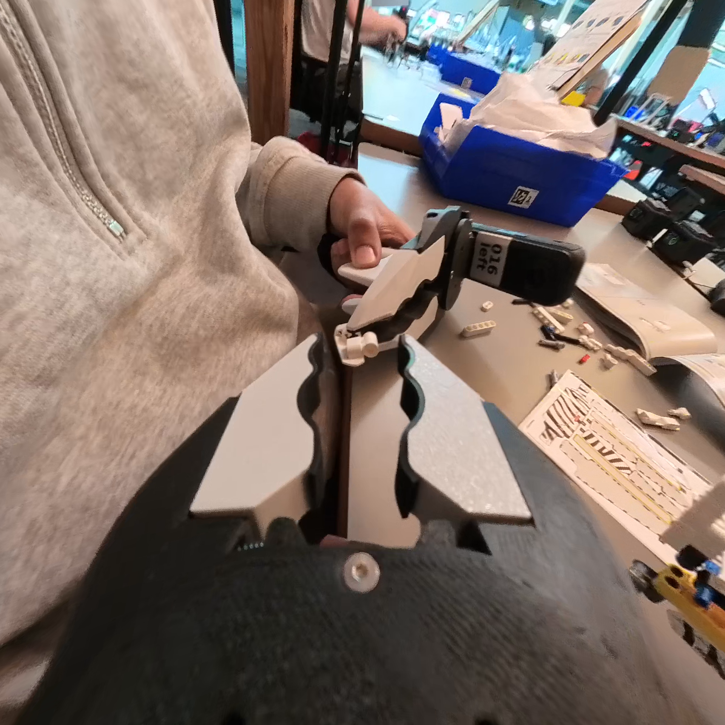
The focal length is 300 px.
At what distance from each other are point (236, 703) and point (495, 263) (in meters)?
0.270

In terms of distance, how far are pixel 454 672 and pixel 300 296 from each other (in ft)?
0.790

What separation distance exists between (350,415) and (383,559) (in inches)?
5.83

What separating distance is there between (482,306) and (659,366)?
0.206m

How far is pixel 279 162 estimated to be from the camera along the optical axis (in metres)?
0.250

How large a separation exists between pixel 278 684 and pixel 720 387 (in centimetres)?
40.7

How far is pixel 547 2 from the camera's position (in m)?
3.955

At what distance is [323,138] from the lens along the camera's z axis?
2.371ft

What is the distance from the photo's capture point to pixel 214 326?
156 millimetres

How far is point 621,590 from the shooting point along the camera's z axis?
0.169 feet

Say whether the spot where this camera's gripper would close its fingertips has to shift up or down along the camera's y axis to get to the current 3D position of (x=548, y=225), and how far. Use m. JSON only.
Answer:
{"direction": "up", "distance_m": 0.230}

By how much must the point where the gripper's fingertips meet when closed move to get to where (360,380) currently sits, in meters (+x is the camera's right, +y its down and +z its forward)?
(-0.002, 0.027, 0.067)

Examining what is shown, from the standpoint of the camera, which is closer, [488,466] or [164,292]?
[488,466]

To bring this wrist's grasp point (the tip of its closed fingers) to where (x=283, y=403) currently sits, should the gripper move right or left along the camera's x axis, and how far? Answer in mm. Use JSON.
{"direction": "left", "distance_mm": 24}

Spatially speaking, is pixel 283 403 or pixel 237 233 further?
pixel 237 233

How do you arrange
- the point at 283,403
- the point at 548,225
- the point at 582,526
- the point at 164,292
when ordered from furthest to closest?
1. the point at 548,225
2. the point at 164,292
3. the point at 283,403
4. the point at 582,526

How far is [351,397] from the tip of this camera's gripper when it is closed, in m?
0.068

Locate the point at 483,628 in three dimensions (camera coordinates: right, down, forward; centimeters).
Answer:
(1.7, 3.8, 4.4)

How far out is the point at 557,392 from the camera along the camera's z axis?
0.253 metres

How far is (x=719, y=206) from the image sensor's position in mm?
1612

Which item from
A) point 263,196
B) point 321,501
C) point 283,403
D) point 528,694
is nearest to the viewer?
point 528,694

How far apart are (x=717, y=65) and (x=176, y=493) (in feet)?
24.149

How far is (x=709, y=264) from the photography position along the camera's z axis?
0.613 m

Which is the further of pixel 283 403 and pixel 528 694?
pixel 283 403

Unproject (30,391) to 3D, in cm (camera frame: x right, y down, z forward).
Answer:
(-9.9, 0.9, 9.1)

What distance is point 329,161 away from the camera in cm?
111.0

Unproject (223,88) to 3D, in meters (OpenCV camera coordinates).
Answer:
(-0.082, -0.162, 0.180)
